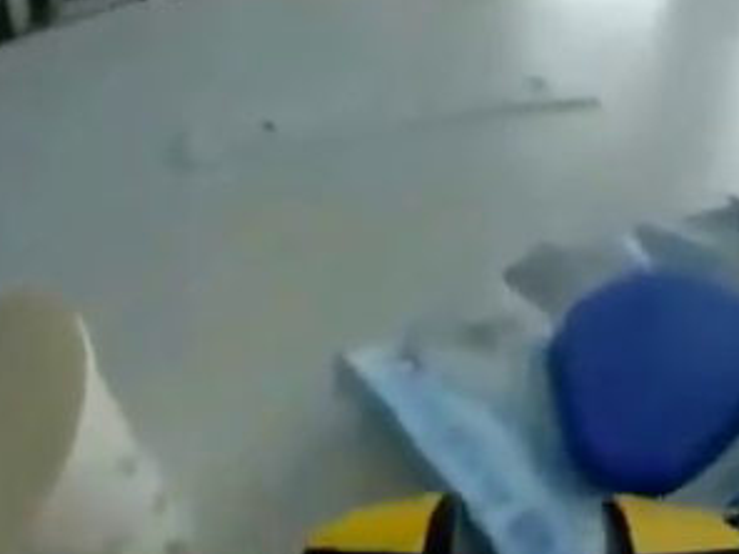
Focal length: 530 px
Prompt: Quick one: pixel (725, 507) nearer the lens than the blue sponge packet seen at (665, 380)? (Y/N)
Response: Y

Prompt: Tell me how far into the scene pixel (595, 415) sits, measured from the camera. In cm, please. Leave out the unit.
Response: 14.7

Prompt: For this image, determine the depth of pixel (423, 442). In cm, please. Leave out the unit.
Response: 14.0

